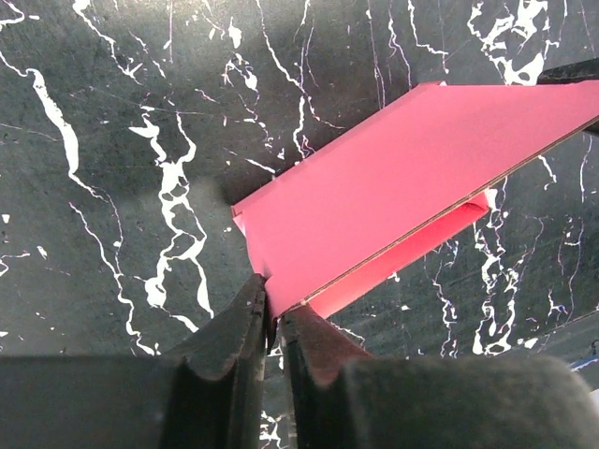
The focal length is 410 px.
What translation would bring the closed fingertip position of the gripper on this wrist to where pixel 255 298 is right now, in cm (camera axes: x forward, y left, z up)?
(-4.0, 0.2, -0.1)

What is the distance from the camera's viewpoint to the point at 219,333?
3.33 inches

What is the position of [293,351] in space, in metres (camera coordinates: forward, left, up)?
(0.076, 0.001, -0.024)

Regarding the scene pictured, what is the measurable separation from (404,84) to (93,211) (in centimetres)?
18.2

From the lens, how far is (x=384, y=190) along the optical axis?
0.151 m

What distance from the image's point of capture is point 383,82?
0.225 m

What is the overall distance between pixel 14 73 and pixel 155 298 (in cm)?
13.5

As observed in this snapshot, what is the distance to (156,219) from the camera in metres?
0.216

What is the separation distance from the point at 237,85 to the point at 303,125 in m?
0.042

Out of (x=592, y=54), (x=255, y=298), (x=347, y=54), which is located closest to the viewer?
(x=255, y=298)

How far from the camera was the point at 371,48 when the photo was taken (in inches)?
8.44

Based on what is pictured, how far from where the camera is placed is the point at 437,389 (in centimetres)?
3.1

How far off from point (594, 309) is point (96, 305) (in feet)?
1.385

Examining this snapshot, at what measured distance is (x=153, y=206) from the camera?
21.2 cm

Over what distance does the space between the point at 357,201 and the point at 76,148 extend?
13.6cm

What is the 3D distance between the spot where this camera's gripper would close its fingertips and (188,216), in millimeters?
92

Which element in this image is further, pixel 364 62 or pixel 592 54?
pixel 592 54

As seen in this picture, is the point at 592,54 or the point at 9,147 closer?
the point at 9,147

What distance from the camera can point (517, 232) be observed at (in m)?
0.309

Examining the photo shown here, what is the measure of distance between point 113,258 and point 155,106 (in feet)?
0.284

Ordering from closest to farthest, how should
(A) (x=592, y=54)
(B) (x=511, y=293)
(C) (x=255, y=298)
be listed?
(C) (x=255, y=298) < (A) (x=592, y=54) < (B) (x=511, y=293)

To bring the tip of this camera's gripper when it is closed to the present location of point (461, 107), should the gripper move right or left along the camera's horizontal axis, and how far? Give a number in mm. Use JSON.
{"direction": "right", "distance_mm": 78}

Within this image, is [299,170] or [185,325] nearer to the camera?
[299,170]

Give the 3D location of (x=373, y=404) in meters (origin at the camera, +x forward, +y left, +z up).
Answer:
(0.030, -0.006, -0.014)

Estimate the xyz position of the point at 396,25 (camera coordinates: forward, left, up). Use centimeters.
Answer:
(21.4, -5.0, 10.4)

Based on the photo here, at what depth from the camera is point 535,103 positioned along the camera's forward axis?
145 millimetres

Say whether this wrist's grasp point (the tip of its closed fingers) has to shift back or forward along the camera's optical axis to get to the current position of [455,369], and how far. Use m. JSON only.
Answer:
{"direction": "back", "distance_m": 0.116}
